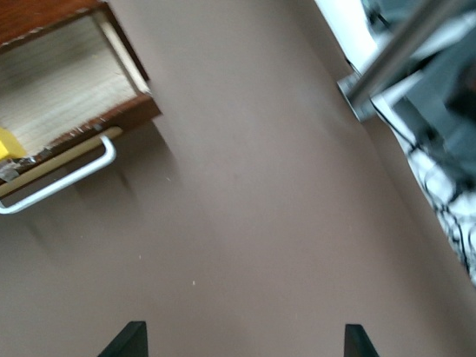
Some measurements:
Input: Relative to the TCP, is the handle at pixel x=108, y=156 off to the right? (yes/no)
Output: No.
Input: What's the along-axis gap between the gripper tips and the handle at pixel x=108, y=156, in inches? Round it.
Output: 11in.
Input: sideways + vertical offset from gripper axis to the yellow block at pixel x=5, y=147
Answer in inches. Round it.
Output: Left 12in, then up 4in.
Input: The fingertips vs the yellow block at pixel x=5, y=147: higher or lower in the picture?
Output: Lower.
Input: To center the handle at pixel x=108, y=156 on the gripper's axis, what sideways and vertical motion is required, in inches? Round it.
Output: Left 8in, then up 4in.
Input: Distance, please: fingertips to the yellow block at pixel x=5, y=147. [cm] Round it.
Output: 42cm.
